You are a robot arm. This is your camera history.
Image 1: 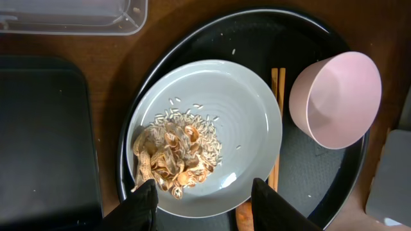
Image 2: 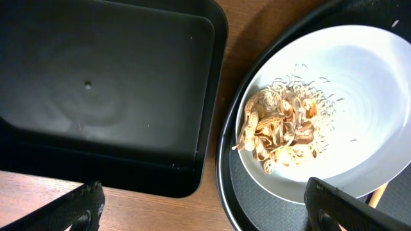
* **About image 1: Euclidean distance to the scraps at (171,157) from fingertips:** 5.2 inches.
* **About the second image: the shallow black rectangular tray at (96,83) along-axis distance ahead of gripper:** 5.6 inches.
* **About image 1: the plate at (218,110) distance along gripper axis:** 6.2 inches.
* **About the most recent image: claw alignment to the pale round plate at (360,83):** 6.0 inches to the right, then 0.4 inches up.
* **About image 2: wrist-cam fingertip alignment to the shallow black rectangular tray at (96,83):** 4.5 inches to the left, then 0.3 inches up.
